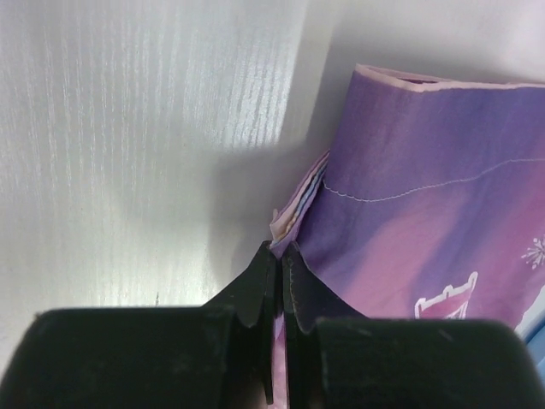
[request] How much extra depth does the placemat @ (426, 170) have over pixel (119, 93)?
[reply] 5 cm
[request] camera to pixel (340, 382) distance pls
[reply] 3 cm
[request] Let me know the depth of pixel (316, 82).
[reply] 13 cm
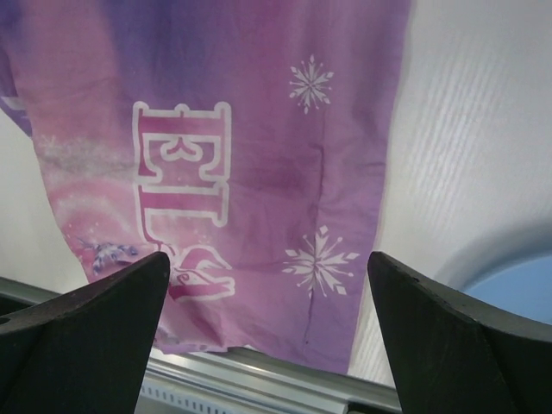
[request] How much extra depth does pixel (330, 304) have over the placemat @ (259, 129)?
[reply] 7 cm
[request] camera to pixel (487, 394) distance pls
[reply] 7 cm
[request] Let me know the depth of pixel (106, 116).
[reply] 27 cm
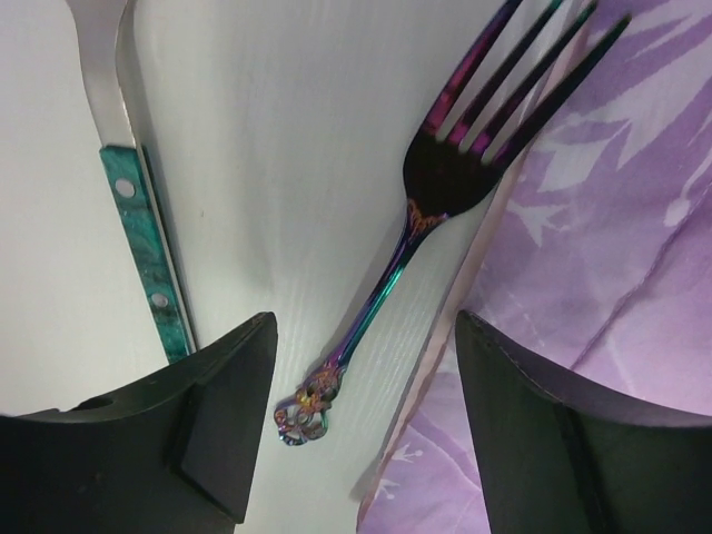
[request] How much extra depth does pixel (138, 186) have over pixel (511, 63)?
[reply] 3 cm
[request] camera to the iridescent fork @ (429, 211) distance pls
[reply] 13 cm
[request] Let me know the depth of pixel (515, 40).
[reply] 10 cm
